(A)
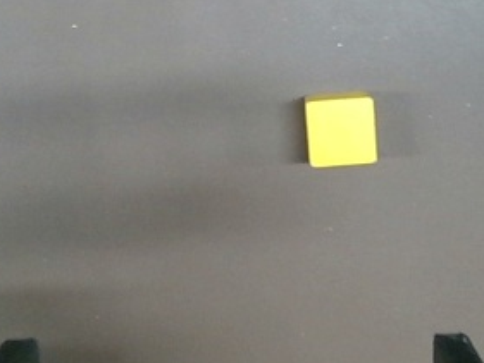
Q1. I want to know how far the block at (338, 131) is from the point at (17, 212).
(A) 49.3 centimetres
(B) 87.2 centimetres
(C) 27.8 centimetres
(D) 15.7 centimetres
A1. (C) 27.8 centimetres

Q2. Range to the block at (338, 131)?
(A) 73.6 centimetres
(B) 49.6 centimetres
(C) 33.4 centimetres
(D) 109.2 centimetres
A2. (B) 49.6 centimetres

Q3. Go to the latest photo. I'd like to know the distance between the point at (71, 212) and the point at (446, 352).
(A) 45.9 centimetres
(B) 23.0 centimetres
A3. (A) 45.9 centimetres

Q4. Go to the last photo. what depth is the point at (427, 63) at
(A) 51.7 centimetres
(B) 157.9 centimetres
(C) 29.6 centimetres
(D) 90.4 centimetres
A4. (A) 51.7 centimetres

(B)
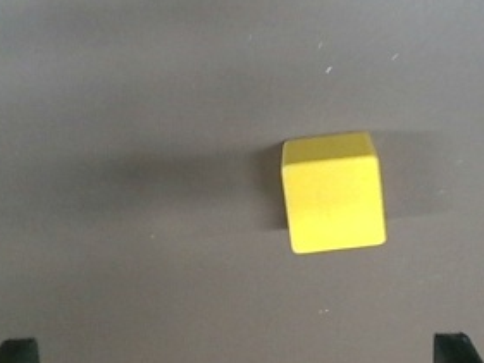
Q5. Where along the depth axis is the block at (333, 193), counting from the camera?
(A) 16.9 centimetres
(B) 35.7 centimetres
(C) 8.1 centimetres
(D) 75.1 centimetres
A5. (B) 35.7 centimetres

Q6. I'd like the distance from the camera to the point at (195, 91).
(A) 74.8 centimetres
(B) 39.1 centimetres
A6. (B) 39.1 centimetres

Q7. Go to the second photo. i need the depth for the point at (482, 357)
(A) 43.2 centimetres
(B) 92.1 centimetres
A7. (A) 43.2 centimetres

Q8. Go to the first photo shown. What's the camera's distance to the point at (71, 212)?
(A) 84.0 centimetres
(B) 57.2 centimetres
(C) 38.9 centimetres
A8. (B) 57.2 centimetres

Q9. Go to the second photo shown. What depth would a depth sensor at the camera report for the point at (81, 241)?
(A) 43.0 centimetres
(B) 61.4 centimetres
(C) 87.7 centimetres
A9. (A) 43.0 centimetres

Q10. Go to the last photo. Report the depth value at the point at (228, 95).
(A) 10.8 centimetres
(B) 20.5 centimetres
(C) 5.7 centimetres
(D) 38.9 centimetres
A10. (D) 38.9 centimetres

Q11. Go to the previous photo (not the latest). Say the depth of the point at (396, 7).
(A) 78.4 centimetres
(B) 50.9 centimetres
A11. (B) 50.9 centimetres

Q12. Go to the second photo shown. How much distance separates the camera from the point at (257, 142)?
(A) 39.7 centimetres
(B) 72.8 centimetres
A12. (A) 39.7 centimetres

